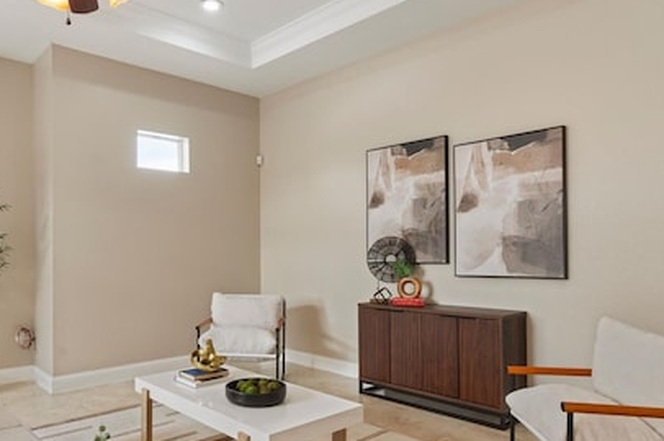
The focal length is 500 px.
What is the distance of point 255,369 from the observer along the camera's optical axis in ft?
15.7

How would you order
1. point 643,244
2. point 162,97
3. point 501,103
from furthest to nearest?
1. point 162,97
2. point 501,103
3. point 643,244

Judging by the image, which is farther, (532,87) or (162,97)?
(162,97)

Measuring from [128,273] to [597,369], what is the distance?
12.2 ft

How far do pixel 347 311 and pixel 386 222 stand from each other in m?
0.95

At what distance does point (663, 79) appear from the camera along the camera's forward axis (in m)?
3.24

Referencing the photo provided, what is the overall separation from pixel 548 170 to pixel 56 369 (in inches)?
162

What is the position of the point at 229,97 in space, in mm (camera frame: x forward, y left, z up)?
(5465, 1146, 1352)

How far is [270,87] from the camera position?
212 inches

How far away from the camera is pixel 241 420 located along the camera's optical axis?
215cm

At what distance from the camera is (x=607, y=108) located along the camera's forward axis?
3427 mm

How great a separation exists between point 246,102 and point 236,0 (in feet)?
5.76

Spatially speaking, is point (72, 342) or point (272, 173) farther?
point (272, 173)

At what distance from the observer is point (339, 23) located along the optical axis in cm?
408

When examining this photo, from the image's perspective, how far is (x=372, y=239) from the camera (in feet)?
15.0

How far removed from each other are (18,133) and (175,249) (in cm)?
179

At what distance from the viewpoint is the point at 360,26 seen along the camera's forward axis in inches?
159

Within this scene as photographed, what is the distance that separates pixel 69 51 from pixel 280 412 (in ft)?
12.0

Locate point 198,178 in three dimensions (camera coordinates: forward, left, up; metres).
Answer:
(5.10, 1.41, 0.43)

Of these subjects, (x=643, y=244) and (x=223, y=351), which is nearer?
(x=643, y=244)

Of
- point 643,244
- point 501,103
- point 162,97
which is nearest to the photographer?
point 643,244

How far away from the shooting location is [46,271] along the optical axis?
13.3 ft

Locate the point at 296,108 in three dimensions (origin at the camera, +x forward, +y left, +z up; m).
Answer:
(5.35, 0.40, 1.18)
